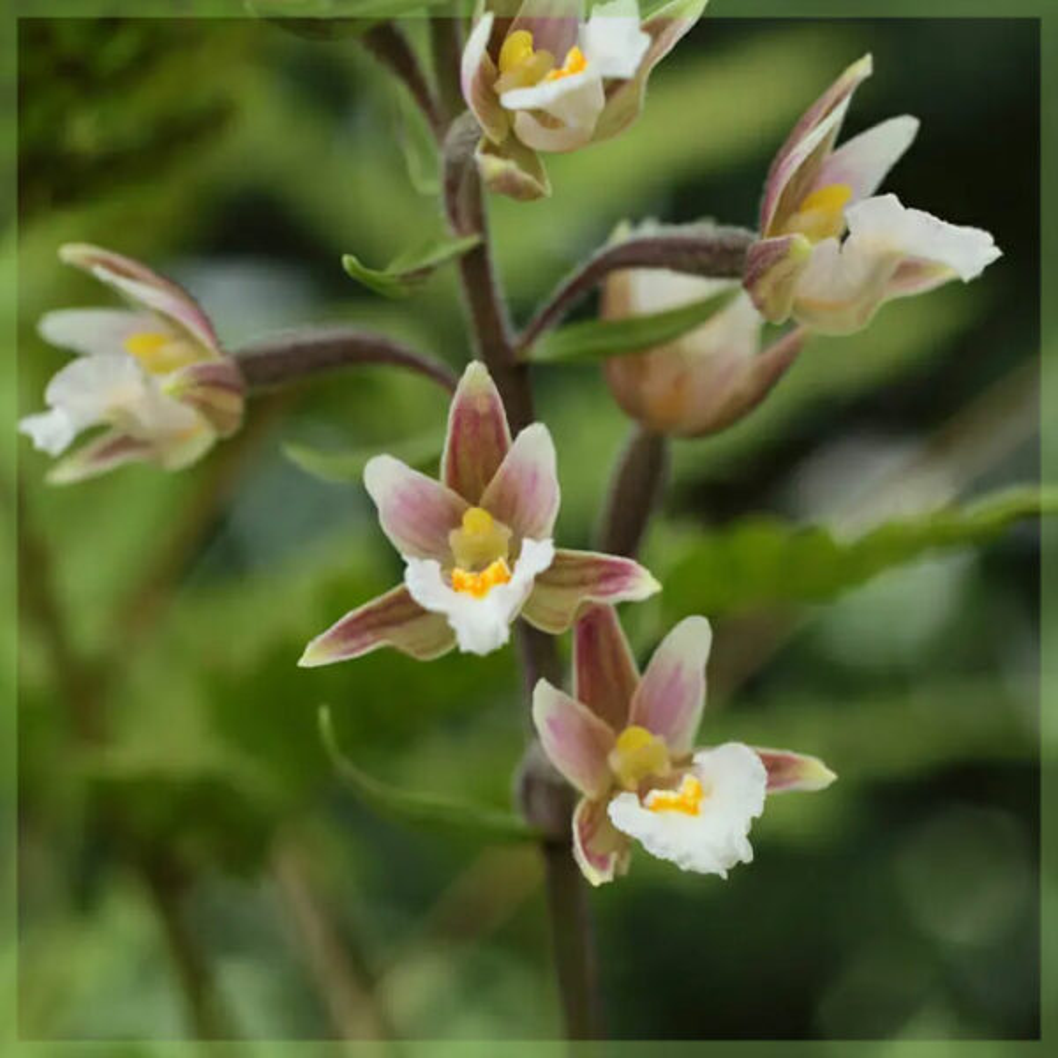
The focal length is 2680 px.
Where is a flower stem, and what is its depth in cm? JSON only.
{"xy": [529, 644], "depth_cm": 16.9}
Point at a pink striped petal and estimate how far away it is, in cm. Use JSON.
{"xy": [808, 147], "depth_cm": 16.5}
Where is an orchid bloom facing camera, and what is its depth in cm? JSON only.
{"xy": [476, 542], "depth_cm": 16.5}
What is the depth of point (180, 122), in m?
0.210
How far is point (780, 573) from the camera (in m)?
0.193
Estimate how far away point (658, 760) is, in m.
0.168
